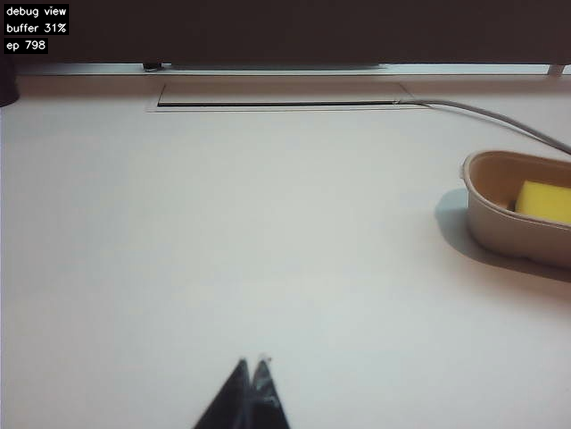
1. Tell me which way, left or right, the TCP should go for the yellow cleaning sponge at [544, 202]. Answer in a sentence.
It's right for the yellow cleaning sponge at [544, 202].
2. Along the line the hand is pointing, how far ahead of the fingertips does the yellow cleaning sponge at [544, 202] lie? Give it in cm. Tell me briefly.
22.6cm from the fingertips.
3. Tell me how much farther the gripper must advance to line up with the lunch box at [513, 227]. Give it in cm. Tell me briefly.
19.2cm from the fingertips.
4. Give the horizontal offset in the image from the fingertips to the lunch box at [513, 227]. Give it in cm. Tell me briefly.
Something like 16.8cm to the right.
